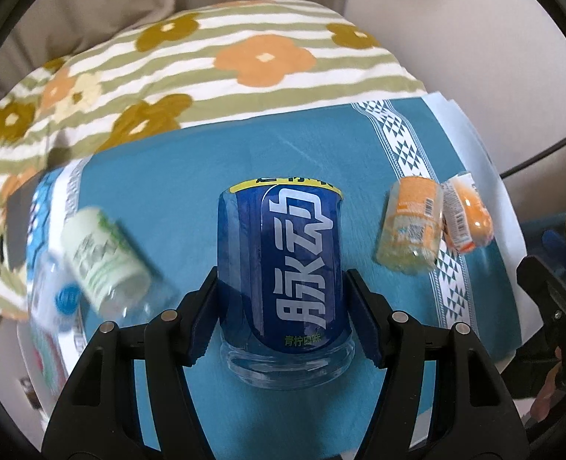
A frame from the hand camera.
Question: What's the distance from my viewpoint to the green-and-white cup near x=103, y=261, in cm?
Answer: 13.4 cm from the camera.

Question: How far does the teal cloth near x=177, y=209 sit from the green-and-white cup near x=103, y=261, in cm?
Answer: They're about 9.4 cm apart.

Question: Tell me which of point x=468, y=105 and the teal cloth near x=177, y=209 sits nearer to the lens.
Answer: The teal cloth near x=177, y=209.

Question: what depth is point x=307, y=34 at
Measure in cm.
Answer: That's 57.2 cm.

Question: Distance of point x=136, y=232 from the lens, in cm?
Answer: 19.8 cm.

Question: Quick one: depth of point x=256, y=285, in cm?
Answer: 7.9 cm, roughly.

